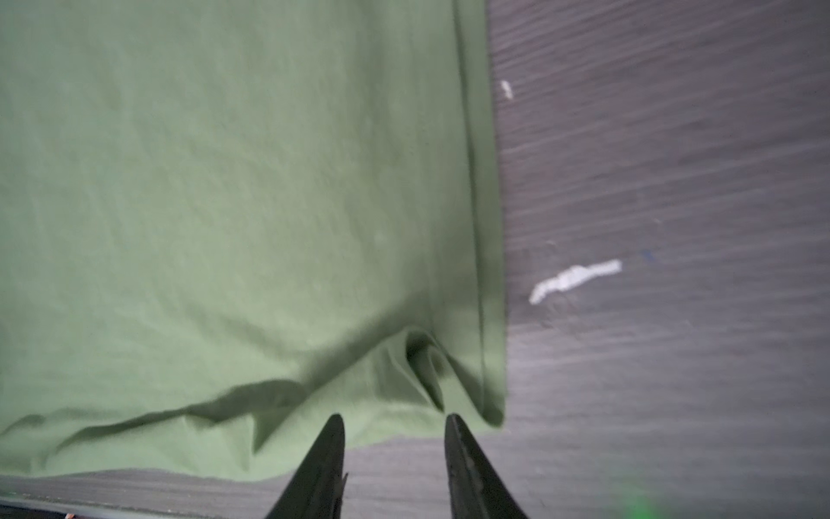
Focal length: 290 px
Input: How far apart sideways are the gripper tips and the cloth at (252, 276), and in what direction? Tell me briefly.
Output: Just about 71 millimeters to the left.
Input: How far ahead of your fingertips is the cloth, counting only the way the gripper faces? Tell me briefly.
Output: 63 millimeters ahead.
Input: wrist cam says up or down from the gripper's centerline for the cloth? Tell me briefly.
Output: Looks like up.
